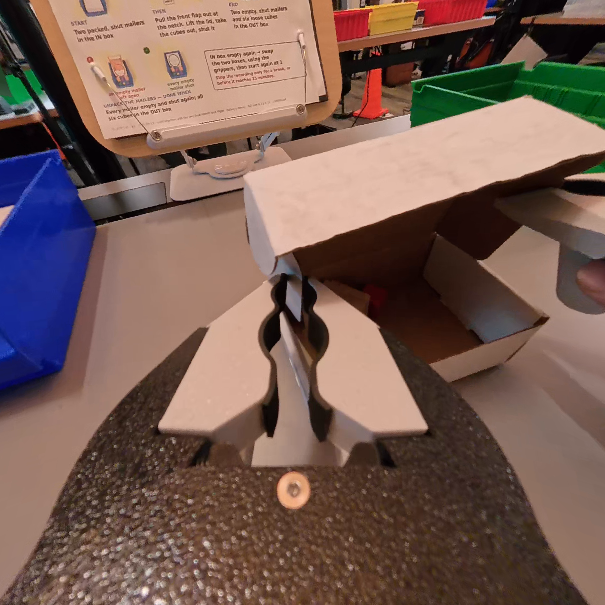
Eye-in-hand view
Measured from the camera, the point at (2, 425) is 202 millimeters away.
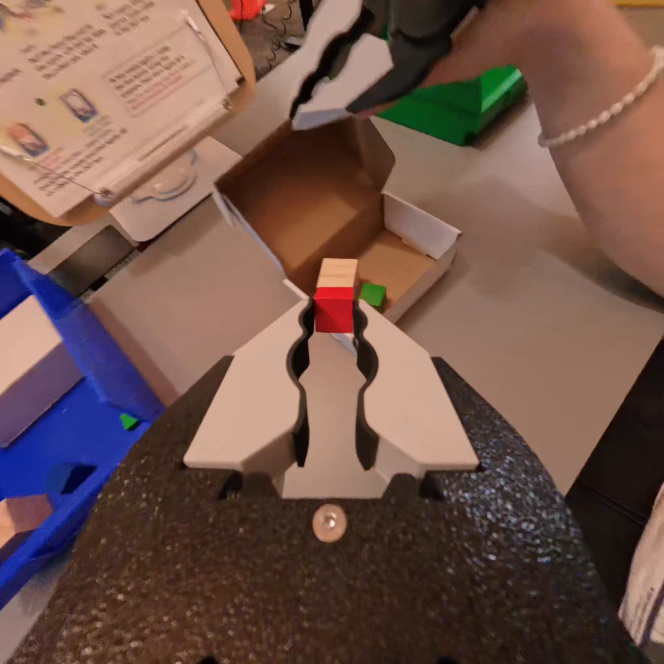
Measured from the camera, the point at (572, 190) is 228 millimeters away.
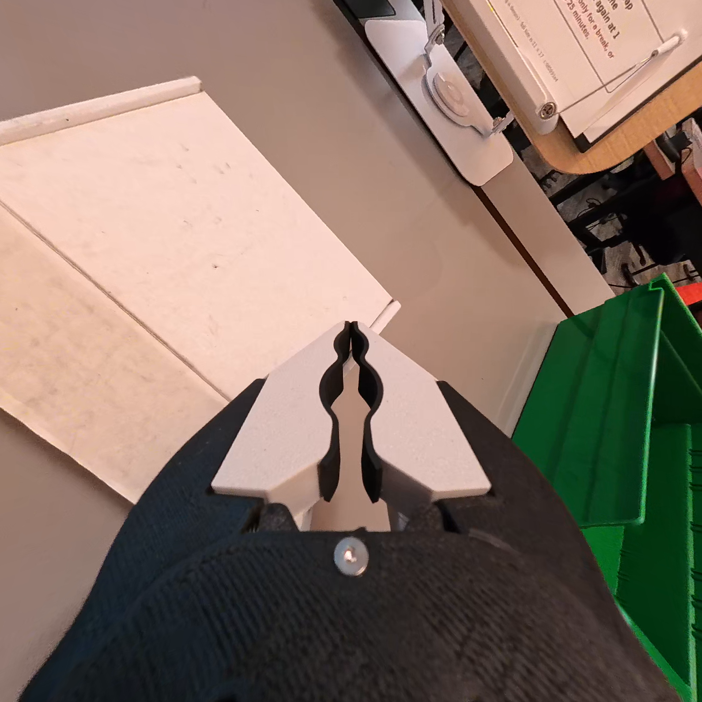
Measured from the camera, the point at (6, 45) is 159 millimeters away.
